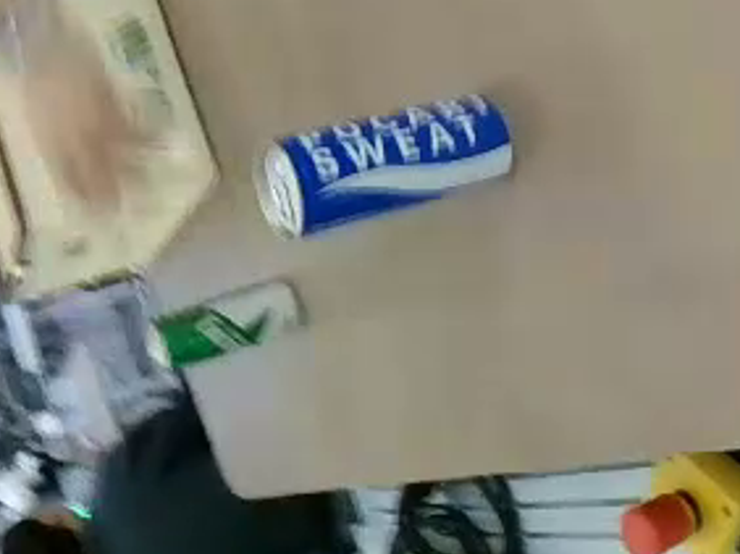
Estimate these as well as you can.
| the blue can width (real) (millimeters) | 51 |
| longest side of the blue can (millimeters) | 139 |
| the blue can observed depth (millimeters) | 462 |
